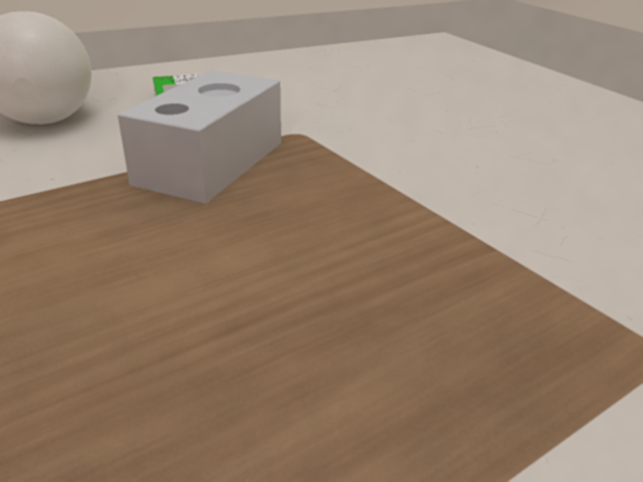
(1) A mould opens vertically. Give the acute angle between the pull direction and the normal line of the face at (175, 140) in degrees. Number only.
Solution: 90
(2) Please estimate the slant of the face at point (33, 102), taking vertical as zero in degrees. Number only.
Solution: 20
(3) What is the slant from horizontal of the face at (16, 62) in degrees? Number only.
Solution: 67
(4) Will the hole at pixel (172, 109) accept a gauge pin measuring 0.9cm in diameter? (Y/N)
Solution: Y
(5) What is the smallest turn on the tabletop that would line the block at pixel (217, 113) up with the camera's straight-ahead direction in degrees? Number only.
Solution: 22
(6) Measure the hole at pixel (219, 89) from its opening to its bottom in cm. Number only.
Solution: 0.3
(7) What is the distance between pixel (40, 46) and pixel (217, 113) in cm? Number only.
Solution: 10.6
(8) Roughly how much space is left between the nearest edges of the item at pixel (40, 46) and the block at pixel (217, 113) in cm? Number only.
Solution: 6.1
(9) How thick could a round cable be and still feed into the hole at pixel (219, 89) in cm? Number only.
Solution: 1.9
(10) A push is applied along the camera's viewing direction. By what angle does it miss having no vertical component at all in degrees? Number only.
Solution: 32
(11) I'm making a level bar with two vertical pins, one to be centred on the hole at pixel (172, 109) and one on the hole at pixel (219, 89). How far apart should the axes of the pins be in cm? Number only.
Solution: 3.1
